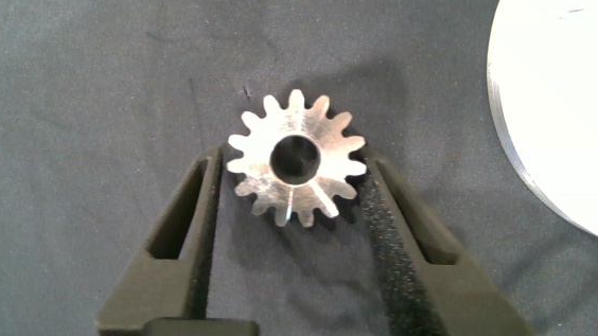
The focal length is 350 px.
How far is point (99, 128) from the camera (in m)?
0.136
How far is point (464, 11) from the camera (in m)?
0.116
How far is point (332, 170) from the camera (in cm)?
11.1
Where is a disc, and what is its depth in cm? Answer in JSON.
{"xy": [542, 54], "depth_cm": 10.9}
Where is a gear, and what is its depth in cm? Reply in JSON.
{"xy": [295, 163], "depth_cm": 12.2}
